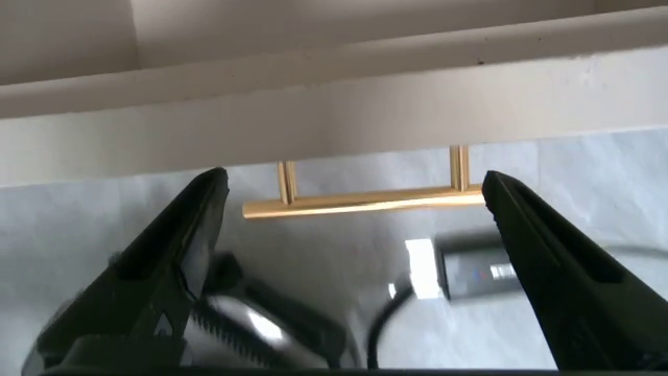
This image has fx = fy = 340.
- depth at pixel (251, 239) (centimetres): 65
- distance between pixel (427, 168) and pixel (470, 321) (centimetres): 32
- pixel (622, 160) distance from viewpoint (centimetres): 60
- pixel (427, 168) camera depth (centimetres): 61
